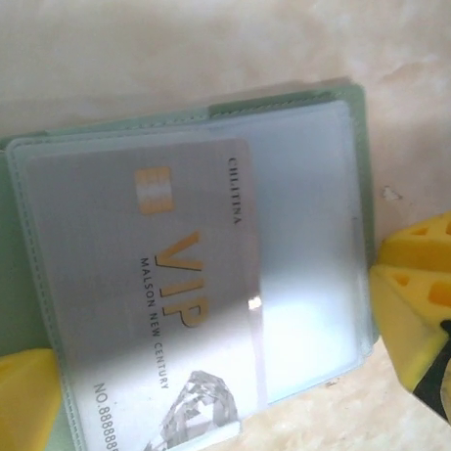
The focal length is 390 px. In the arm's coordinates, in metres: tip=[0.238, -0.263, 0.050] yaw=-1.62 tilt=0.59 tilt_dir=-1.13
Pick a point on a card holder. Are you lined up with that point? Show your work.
Card holder: at (335, 101)
Going straight down, the gripper lands at: (213, 336)
Error right in the picture ≈ 0.048 m
Error up in the picture ≈ 0.070 m
Picture right, in the arm's axes = (cos(yaw), sin(yaw)) = (cos(-1.62), sin(-1.62)) = (-0.049, -0.999)
Picture up, in the arm's axes = (-sin(yaw), cos(yaw)) = (0.999, -0.049)
Move = error right × picture right + error up × picture up = 0.048 × (-0.049, -0.999) + 0.070 × (0.999, -0.049) = (0.068, -0.051) m
Goal = tip + move = (0.238, -0.263) + (0.068, -0.051) = (0.306, -0.314) m
Length of the move = √(0.068² + (-0.051)²) = 0.085 m
Lined up (within 0.02 m)? 0.085 ≥ 0.02, so no
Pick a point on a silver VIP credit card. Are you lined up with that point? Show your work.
Silver VIP credit card: at (168, 289)
Going straight down, the gripper lands at: (213, 336)
Error right in the picture ≈ -0.013 m
Error up in the picture ≈ 0.016 m
Picture right, in the arm's axes = (cos(yaw), sin(yaw)) = (cos(-1.62), sin(-1.62)) = (-0.049, -0.999)
Picture up, in the arm's axes = (-sin(yaw), cos(yaw)) = (0.999, -0.049)
Move = error right × picture right + error up × picture up = -0.013 × (-0.049, -0.999) + 0.016 × (0.999, -0.049) = (0.017, 0.012) m
Goal = tip + move = (0.238, -0.263) + (0.017, 0.012) = (0.255, -0.251) m
Length of the move = √(0.017² + 0.012²) = 0.021 m
Lined up (within 0.02 m)? 0.021 ≥ 0.02, so no
